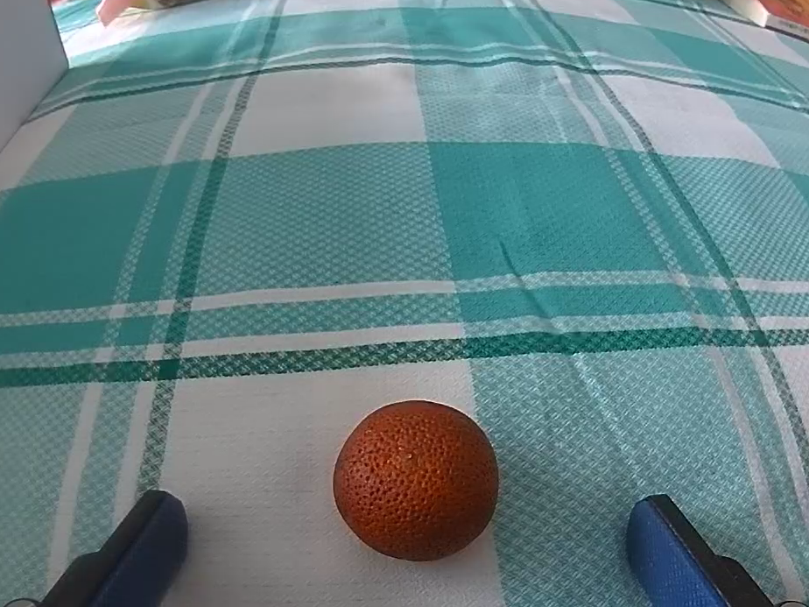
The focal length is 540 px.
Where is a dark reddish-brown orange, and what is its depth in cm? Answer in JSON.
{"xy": [415, 480], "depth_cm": 9.3}
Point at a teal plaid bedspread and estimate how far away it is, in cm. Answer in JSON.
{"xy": [498, 189], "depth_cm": 17.7}
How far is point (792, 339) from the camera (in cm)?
14.0
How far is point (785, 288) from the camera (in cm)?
15.4
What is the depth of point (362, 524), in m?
0.10
